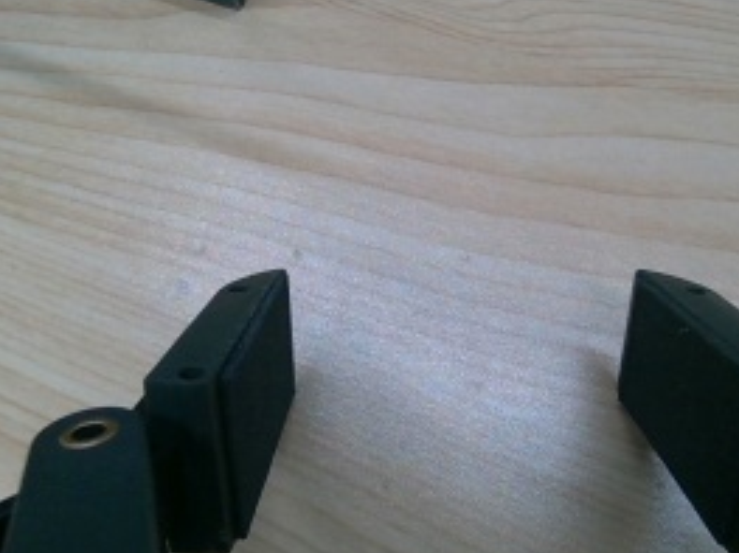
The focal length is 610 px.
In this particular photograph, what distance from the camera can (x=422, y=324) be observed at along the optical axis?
113 millimetres

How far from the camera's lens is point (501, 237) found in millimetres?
122

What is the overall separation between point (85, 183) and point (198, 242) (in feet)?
0.100

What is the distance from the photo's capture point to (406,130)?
0.452 feet

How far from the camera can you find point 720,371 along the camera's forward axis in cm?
6.7

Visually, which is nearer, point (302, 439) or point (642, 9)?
point (302, 439)

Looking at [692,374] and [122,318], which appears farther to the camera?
[122,318]

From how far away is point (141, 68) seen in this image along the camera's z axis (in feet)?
0.500

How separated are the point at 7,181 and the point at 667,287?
0.132 m

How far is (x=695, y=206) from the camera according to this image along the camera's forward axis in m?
0.124

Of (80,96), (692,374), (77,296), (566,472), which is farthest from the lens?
(80,96)

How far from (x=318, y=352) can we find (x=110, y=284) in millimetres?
44

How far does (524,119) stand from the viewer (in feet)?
0.453

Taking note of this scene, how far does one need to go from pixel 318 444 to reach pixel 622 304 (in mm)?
62

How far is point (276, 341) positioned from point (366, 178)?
0.055 metres

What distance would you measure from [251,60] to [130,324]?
0.073m

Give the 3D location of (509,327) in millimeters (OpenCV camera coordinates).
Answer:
(26, 9, 112)

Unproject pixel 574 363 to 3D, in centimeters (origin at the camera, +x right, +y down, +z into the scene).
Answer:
(3.7, 1.6, 10.7)

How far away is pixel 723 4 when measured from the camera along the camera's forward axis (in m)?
0.156

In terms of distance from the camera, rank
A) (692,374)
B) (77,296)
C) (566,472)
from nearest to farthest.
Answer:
(692,374)
(566,472)
(77,296)

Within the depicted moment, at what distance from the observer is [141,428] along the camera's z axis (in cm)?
6.4

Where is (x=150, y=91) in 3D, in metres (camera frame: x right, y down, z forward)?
(-0.051, -0.043, 0.148)

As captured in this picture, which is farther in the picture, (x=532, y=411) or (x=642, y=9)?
(x=642, y=9)
